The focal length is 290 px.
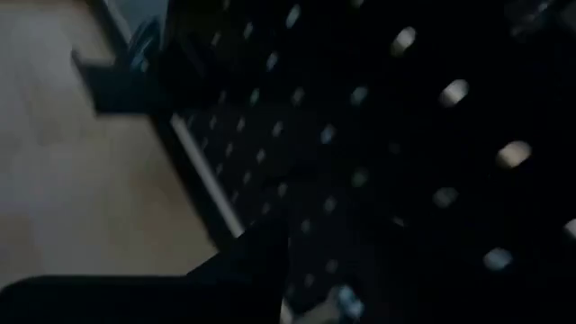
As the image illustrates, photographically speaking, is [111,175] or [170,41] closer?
[170,41]

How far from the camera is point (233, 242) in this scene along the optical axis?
29.2 centimetres

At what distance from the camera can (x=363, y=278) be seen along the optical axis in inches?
7.05

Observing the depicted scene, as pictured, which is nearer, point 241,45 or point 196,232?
point 241,45

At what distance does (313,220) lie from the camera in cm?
20.2

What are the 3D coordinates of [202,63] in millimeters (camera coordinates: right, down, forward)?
(-75, -86, 251)

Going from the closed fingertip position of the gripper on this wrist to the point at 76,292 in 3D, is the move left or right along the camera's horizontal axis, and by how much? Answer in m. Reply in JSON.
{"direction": "left", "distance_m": 0.037}

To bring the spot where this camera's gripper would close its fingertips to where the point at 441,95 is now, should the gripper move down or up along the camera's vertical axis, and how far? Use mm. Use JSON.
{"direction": "up", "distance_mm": 47}

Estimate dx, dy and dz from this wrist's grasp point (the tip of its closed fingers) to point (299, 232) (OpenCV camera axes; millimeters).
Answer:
(-4, 32, 108)

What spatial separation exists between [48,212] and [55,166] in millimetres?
49

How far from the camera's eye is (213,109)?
0.261 m

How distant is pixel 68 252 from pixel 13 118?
0.157 meters

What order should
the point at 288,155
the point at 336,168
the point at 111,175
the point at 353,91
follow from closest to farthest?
the point at 353,91
the point at 336,168
the point at 288,155
the point at 111,175

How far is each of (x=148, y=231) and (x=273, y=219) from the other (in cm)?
23.9

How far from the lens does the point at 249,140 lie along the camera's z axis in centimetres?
23.4

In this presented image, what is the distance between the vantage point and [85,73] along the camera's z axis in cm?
22.6

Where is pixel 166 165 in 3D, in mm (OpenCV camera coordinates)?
(-140, 2, 332)

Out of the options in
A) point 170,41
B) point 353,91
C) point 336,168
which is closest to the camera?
point 353,91

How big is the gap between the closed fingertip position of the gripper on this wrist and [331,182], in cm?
7.5

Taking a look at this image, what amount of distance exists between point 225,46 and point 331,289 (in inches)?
7.70

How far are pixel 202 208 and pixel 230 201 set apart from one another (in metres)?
0.048

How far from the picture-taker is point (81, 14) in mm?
410

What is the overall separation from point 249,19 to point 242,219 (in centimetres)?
16.7

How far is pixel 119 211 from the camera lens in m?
0.283

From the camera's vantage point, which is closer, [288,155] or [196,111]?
[288,155]

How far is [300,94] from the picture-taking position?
0.183 metres

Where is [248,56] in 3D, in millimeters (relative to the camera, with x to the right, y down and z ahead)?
(-29, -76, 208)
